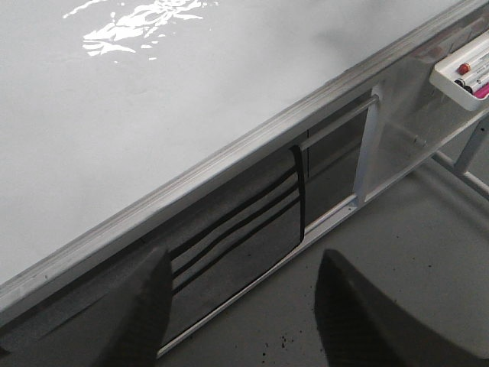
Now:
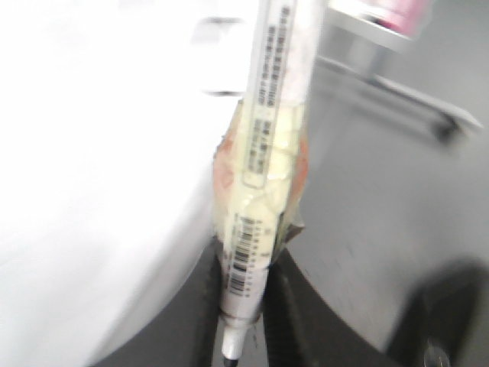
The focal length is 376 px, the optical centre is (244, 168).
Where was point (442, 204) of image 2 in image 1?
out of view
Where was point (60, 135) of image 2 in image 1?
[217, 37]
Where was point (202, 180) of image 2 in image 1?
[281, 106]
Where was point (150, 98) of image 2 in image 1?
[270, 38]
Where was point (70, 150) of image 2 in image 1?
[219, 47]
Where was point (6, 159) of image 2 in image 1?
[189, 36]
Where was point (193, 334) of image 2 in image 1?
on the gripper
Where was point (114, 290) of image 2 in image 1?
[207, 144]
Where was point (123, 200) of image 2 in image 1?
[233, 91]
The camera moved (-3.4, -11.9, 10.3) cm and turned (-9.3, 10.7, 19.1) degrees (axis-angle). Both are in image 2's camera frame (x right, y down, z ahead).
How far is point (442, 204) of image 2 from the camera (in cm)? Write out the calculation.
Same point in image 1: out of view, so can't triangulate
Depth ~ 106.6 cm
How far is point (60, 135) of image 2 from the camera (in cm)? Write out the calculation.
Same point in image 1: (217, 37)
Lens distortion: small
With the camera's turn undone = (217, 37) rotated by (9.3, -10.7, -19.1) degrees = (83, -12)
Disparity in y = -12 - 135 = -147 px
Pixels from centre = -12 - 168 = -180 px
Depth = (focal length * move down - pixels from centre * move ahead) / disparity = (376 * (-11.9) - (-180) * 10.3) / (-147) = (-4474.4 - (-1854)) / (-147) = -2620.4 / (-147) = 17.8 cm
